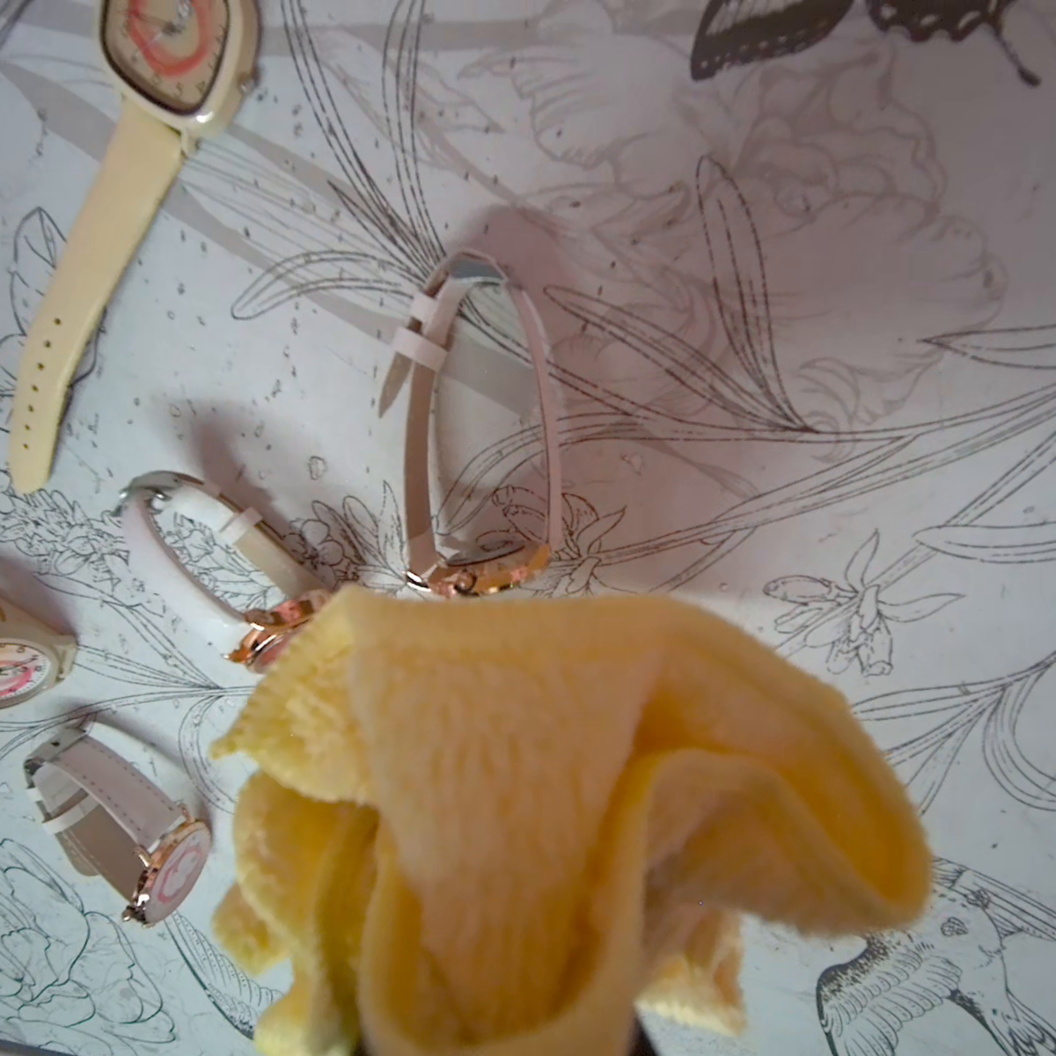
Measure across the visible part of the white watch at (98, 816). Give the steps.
True span ~ 7.0 cm
Edge pixels: (28, 758), (189, 892)
Span in the image = sqrt((189 - 28)**2 + (892 - 758)**2) = 209 px
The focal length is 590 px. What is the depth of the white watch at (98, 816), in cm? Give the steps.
Depth = focal length * true span / span in the image = 590 * 7.0 / 209 = 19.8 cm
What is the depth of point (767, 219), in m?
0.13
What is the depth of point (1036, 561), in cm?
14.7
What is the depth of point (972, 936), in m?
0.19
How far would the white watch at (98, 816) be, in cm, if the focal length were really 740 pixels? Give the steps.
Depth = focal length * true span / span in the image = 740 * 7.0 / 209 = 24.8 cm
